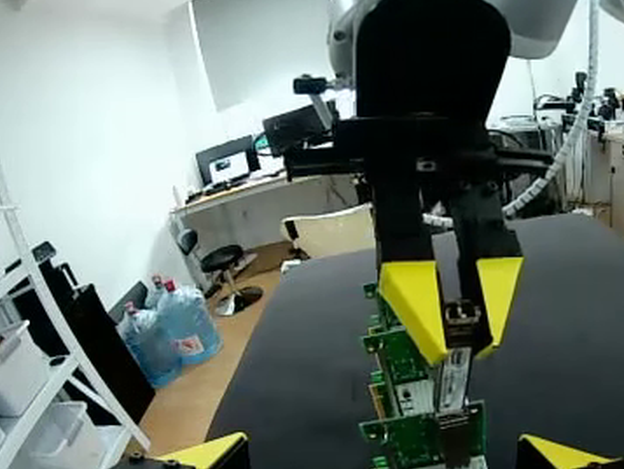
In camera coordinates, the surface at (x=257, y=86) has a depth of 3.07 m.
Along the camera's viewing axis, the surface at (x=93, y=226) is 2.03 m out.
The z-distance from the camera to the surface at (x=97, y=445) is 1.16 m.
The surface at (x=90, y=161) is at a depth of 2.07 m.
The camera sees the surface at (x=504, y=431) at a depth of 0.27 m.
